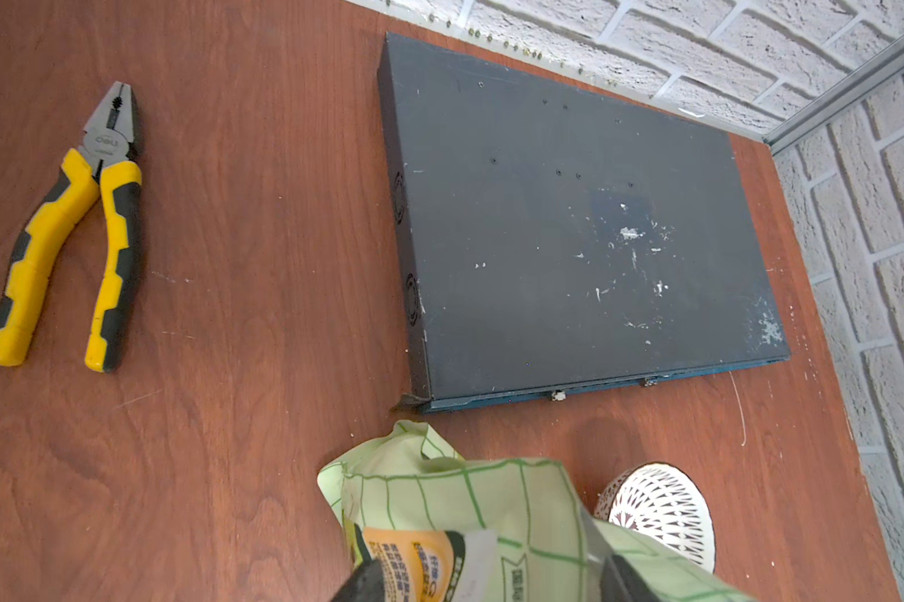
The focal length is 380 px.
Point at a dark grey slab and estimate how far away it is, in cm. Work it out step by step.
Pixel: (578, 248)
Opposite edges: (564, 85), (603, 385)
Span in pixels = sqrt((603 - 564)^2 + (385 - 85)^2) = 303 px
Physical span ≈ 27.9 cm
Distance from the camera = focal length * physical span / span in pixels = 380 * 27.9 / 303 = 35.0 cm
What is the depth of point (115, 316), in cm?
22.1
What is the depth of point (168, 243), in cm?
25.2
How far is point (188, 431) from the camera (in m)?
0.235
